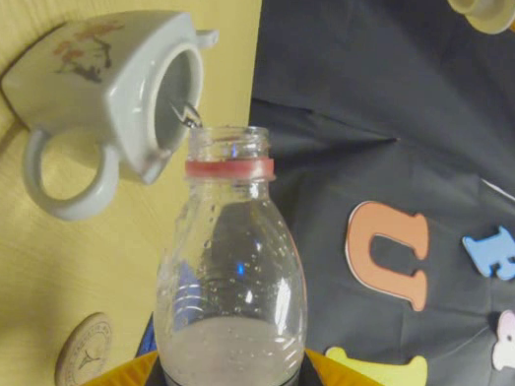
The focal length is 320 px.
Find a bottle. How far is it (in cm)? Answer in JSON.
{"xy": [228, 318], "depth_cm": 10.0}
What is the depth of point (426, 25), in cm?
73.2
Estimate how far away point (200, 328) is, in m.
0.102
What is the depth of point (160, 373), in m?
0.117
